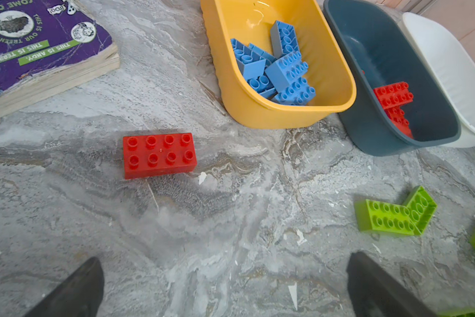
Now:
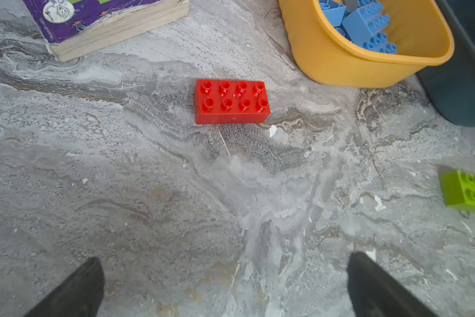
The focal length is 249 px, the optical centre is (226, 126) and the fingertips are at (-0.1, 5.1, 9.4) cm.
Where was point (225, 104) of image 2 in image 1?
[151, 159]
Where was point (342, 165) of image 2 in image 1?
[267, 204]
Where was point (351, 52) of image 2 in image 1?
[265, 107]
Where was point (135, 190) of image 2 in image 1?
[56, 257]
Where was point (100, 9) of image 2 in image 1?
[19, 72]
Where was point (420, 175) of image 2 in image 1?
[338, 205]
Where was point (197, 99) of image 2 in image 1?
[124, 155]
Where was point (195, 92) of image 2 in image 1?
[123, 147]
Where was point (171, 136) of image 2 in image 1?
[97, 194]
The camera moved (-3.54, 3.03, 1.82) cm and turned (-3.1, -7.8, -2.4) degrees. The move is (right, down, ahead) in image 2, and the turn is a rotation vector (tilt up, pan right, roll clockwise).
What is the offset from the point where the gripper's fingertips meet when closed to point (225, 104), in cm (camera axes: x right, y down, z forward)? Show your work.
Match in image 1: (151, 159)
Lens distortion: small
With the camera's turn undone = (151, 159) rotated by (3.1, 7.8, 2.4) degrees = (186, 142)
Disparity in x = 186 - 225 = -39 px
Pixels from centre = 186 - 226 = -40 px
Depth = (focal length * move right - pixels from centre * move ahead) / disparity = (249 * (-3.54) - (-40) * 1.82) / (-39) = (-881.46 - (-72.8)) / (-39) = -808.66 / (-39) = 20.7 cm
Right of the camera = (x - centre x) * depth / focal length = (225 - 226) * 20.7 / 249 = -0.1 cm
Down from the camera = (y - centre y) * depth / focal length = (104 - 126) * 20.7 / 249 = -1.8 cm
From the fingertips = (right, down, depth) - fingertips = (-0.1, -1.8, 20.7) - (-0.1, 5.1, 9.4) = (0.0, -6.9, 11.3) cm
Between the fingers? no
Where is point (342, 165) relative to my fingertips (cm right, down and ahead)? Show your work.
Match in image 1: (267, 204)
Lens distortion: small
With the camera's turn undone = (267, 204) rotated by (3.1, 7.8, 2.4) degrees = (299, 194)
Disparity in x = 299 - 342 = -43 px
Pixels from centre = 299 - 226 = 73 px
Depth = (focal length * move right - pixels from centre * move ahead) / disparity = (249 * (-3.54) - 73 * 1.82) / (-43) = (-881.46 - 132.86) / (-43) = -1014.32 / (-43) = 23.6 cm
Right of the camera ~ 11.0 cm
Down from the camera ~ 3.5 cm
From the fingertips = (right, down, depth) - fingertips = (11.0, 3.5, 23.6) - (-0.1, 5.1, 9.4) = (11.1, -1.6, 14.2) cm
Between the fingers? no
